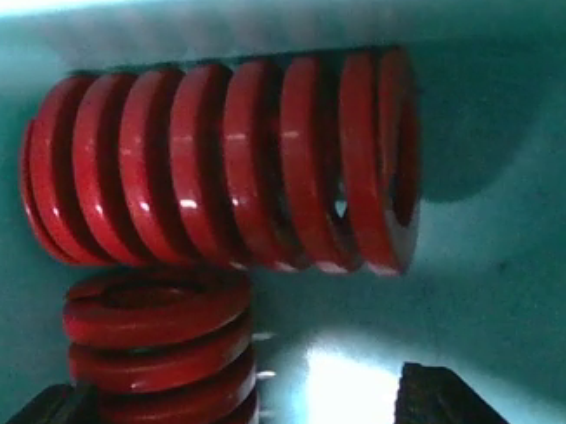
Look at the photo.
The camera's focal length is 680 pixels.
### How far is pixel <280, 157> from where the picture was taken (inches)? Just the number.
3.3

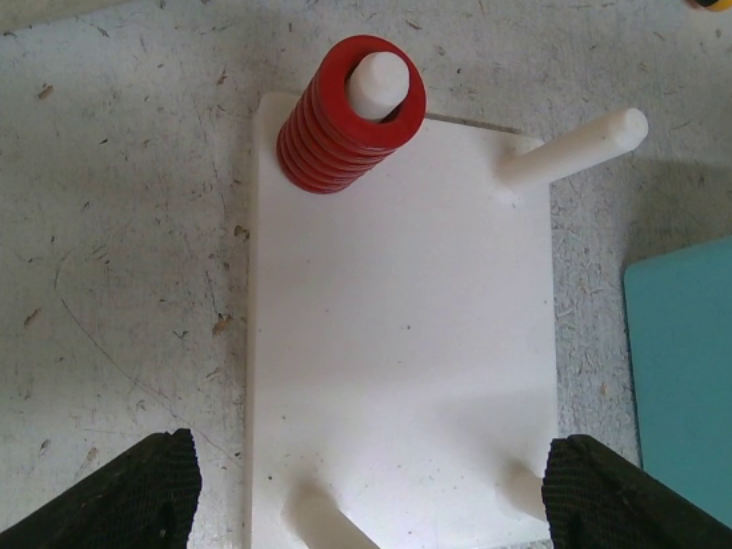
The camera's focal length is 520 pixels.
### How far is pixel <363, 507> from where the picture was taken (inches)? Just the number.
6.8

